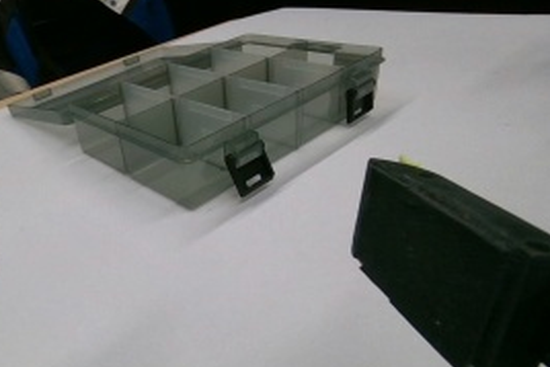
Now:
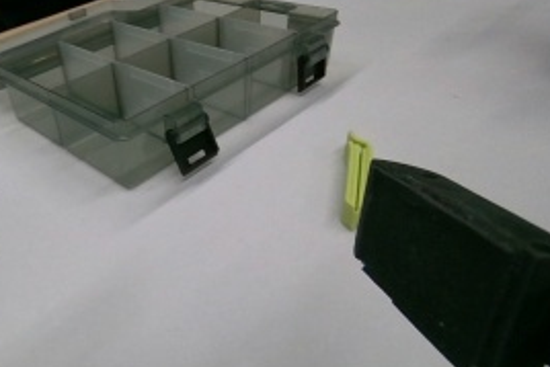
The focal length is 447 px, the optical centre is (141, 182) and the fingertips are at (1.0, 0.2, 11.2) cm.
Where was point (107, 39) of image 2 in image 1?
[163, 80]
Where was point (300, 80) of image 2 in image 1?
[349, 113]
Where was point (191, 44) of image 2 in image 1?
[244, 80]
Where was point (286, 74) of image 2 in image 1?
[334, 108]
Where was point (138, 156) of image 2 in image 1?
[199, 181]
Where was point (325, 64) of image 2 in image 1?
[372, 97]
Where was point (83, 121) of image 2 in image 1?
[149, 148]
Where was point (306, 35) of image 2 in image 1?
[354, 70]
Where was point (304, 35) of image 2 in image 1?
[352, 70]
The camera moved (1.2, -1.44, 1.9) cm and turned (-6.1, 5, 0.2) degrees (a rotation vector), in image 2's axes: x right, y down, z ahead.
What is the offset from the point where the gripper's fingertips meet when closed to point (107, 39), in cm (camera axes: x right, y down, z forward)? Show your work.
Same point in image 1: (163, 80)
Lens distortion: small
Corrected for the turn = (163, 80) rotated by (6.1, -5, -0.2) degrees = (124, 29)
Shift in x = 124 - 107 = 17 px
Pixels from centre = 124 - 141 = -17 px
Depth = (focal length * move right - pixels from centre * move ahead) / shift = (447 * 1.2 - (-17) * 1.9) / 17 = (536.4 - (-32.3)) / 17 = 568.7 / 17 = 33.5 cm
Right of the camera = (x - centre x) * depth / focal length = (107 - 141) * 33.5 / 447 = -2.5 cm
Down from the camera = (y - centre y) * depth / focal length = (39 - 182) * 33.5 / 447 = -10.7 cm
From the fingertips = (right, down, depth) - fingertips = (-2.5, -10.7, 33.5) - (1.0, 0.2, 11.2) = (-3.5, -10.9, 22.3) cm
Between the fingers? no
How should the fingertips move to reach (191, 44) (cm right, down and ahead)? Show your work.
Same point in image 1: (244, 80)
Lens distortion: small
Corrected for the turn = (244, 80) rotated by (6.1, -5, -0.2) degrees = (206, 30)
Shift in x = 206 - 191 = 15 px
Pixels from centre = 206 - 141 = 65 px
Depth = (focal length * move right - pixels from centre * move ahead) / shift = (447 * 1.2 - 65 * 1.9) / 15 = (536.4 - 123.5) / 15 = 412.9 / 15 = 27.5 cm
Right of the camera = (x - centre x) * depth / focal length = (191 - 141) * 27.5 / 447 = 3.1 cm
Down from the camera = (y - centre y) * depth / focal length = (44 - 182) * 27.5 / 447 = -8.5 cm
From the fingertips = (right, down, depth) - fingertips = (3.1, -8.5, 27.5) - (1.0, 0.2, 11.2) = (2.1, -8.7, 16.3) cm
Between the fingers? no
